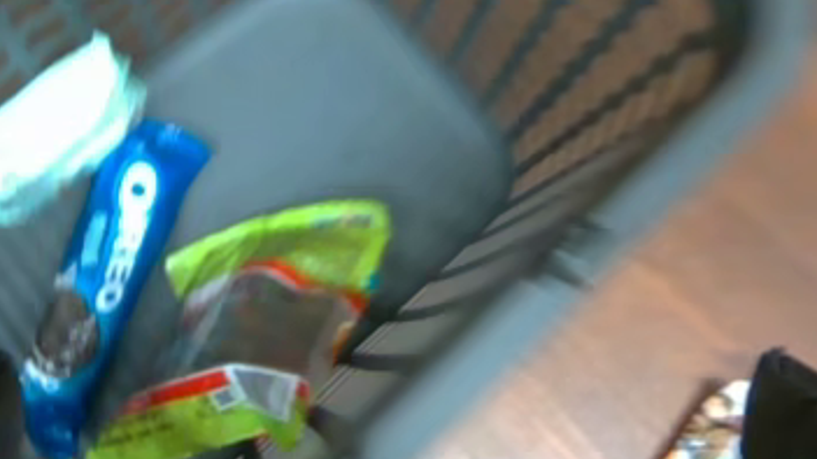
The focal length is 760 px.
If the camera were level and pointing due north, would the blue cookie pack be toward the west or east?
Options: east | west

west

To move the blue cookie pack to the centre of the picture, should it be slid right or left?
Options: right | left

right

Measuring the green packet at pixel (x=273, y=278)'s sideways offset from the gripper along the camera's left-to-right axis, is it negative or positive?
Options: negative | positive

negative

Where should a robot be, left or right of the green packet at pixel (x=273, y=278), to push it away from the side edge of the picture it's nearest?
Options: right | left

left

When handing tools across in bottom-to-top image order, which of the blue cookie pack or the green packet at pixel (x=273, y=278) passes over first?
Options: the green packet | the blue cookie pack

the green packet

